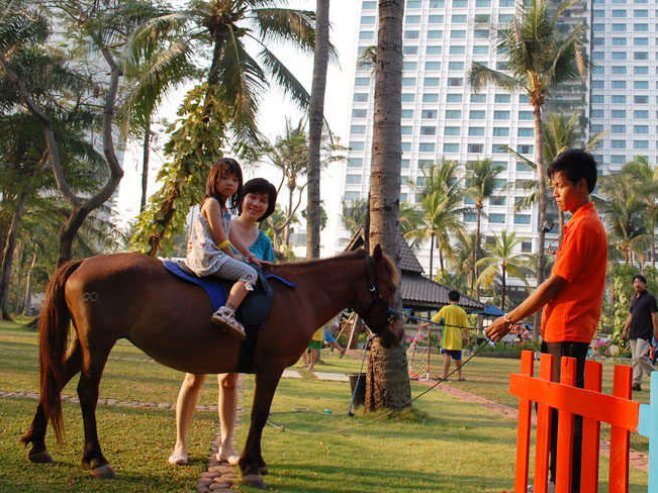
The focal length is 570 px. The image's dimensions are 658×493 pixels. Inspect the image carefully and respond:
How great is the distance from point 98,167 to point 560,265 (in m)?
30.1

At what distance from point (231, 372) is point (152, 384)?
559cm

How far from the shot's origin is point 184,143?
13.3 metres

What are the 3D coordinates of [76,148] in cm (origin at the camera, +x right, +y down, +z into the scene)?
(-1212, -473, 2738)

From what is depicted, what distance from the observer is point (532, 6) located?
28.6 m

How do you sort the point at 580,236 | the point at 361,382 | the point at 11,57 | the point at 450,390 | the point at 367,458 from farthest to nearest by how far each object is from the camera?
the point at 11,57 → the point at 450,390 → the point at 361,382 → the point at 367,458 → the point at 580,236

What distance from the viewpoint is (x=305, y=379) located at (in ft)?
40.2

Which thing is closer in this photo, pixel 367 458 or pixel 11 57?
pixel 367 458

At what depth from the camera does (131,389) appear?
8776 millimetres

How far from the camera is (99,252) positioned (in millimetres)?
68124

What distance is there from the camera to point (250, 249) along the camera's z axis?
540cm

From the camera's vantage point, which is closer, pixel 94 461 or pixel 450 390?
pixel 94 461

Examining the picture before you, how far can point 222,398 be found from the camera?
506 centimetres

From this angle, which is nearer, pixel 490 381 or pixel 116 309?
pixel 116 309

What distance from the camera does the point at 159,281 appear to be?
4.36 metres

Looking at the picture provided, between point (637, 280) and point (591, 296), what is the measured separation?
9.23 m

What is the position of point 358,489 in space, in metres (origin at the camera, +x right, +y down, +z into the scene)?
(0.23, 1.89, 4.41)

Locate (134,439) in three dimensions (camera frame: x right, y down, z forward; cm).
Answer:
(-184, 184, 541)

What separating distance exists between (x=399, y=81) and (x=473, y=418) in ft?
16.8

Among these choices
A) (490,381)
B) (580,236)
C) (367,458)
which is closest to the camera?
(580,236)

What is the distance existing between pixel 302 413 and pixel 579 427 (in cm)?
485

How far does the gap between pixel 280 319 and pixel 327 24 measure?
1231cm

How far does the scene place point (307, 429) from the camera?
6742 mm
